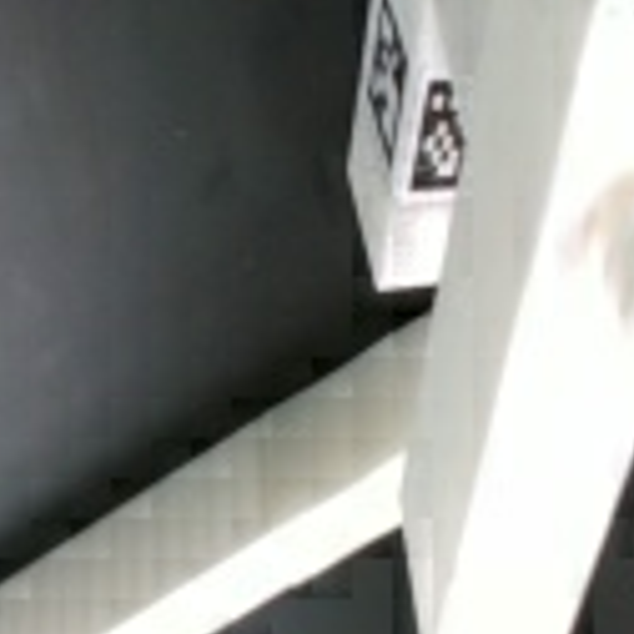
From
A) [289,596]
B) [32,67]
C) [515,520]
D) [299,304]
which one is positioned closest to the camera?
[515,520]

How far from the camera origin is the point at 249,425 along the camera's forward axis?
290 mm

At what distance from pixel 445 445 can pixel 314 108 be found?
0.09 meters

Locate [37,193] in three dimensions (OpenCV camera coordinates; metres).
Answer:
(-0.082, -0.020, 0.237)

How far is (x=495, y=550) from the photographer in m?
0.16

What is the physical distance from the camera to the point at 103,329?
0.857 ft

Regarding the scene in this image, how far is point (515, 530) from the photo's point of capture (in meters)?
0.16

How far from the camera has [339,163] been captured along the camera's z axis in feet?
0.81

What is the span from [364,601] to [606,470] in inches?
8.10

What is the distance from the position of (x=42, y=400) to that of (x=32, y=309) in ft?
0.08

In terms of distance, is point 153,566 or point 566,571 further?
point 153,566

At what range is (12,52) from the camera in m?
0.22

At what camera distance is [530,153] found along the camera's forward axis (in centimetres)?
13.1

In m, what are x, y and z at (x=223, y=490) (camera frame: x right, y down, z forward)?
(-0.034, 0.035, 0.285)

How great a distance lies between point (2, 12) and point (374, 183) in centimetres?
10.2

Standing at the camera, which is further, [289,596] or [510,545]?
[289,596]

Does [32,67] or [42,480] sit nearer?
[32,67]

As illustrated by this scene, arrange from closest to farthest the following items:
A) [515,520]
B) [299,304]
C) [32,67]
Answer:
1. [515,520]
2. [32,67]
3. [299,304]

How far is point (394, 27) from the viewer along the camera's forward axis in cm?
20.8

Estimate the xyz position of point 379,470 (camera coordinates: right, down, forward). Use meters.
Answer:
(0.021, 0.029, 0.267)

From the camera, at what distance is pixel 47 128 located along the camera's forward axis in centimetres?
22.8

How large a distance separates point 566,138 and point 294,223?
141 millimetres

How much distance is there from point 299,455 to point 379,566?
0.249ft
